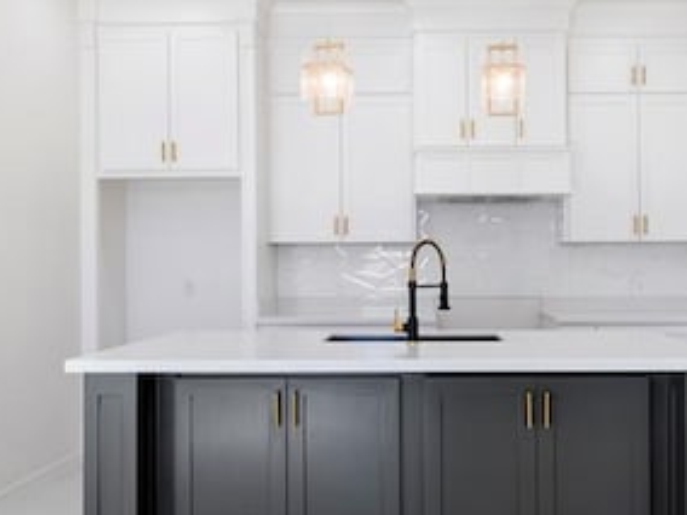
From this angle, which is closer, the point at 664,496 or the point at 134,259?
the point at 664,496

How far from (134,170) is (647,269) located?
3.37m

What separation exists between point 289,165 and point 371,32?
0.99 meters

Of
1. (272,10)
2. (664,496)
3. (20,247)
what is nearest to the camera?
(664,496)

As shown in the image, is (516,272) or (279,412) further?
(516,272)

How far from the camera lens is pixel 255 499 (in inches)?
120

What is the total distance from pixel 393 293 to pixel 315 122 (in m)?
1.23

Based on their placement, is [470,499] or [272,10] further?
[272,10]

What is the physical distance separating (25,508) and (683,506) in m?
3.15

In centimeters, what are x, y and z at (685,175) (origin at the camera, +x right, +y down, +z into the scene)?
(219, -52, 561)

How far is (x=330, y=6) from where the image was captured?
18.8 ft

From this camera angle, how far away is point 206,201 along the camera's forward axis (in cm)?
600

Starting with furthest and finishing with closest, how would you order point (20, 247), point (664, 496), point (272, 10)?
1. point (272, 10)
2. point (20, 247)
3. point (664, 496)

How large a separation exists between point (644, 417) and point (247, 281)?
9.87ft

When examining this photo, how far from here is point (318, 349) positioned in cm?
310

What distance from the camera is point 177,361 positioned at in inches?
114

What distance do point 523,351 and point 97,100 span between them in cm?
351

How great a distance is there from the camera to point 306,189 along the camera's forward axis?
5752 millimetres

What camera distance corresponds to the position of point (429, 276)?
19.8 feet

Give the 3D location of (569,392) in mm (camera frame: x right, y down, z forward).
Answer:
(765, 457, 2981)

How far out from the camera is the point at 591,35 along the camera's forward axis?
565cm

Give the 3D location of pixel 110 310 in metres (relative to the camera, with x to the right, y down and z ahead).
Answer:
(-1.44, 0.33, 5.72)

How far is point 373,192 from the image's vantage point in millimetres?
5710
